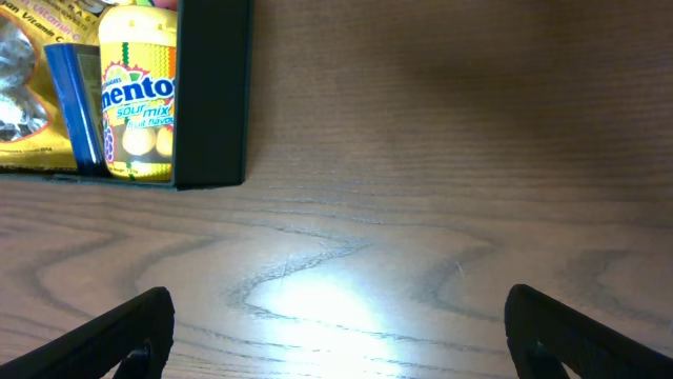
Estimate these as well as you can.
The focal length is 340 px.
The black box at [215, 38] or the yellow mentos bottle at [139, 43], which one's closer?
the yellow mentos bottle
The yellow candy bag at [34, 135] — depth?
209 mm
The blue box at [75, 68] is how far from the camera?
192 mm
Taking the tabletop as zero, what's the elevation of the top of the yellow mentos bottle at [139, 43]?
86 mm
